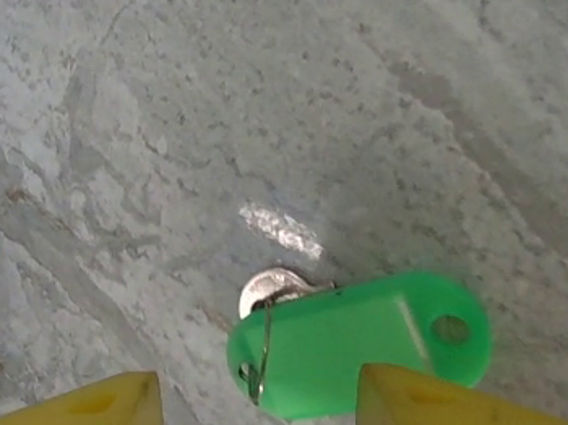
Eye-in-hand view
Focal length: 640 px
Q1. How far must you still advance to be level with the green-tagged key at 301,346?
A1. Around 18 mm forward.

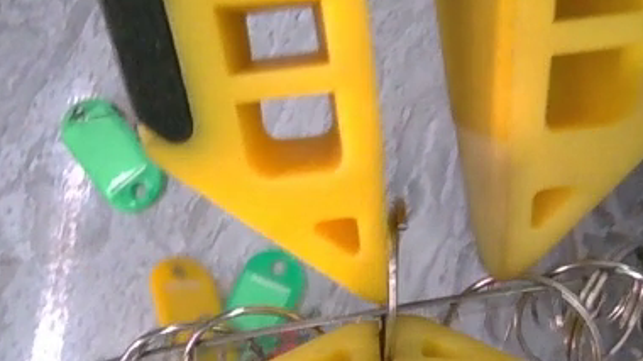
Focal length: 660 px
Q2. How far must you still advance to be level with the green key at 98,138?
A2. Around 148 mm forward.

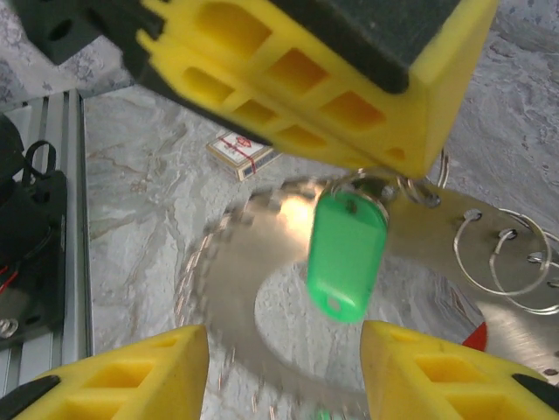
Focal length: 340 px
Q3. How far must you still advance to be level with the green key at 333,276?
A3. Around 15 mm forward.

